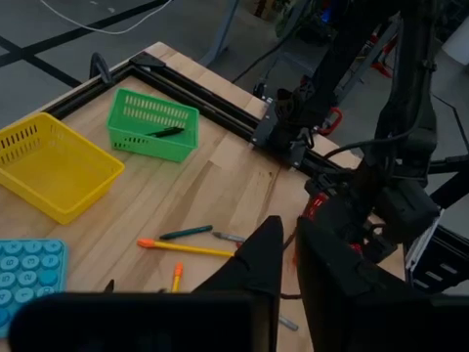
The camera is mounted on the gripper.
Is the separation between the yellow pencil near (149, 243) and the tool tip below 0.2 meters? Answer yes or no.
no
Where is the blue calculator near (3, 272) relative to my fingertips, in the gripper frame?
0.300 meters left; 0.162 meters down; 0.195 meters forward
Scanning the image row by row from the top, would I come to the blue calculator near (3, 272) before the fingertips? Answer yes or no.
no
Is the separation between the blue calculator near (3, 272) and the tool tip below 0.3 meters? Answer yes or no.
no
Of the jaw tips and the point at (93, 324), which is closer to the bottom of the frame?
the point at (93, 324)
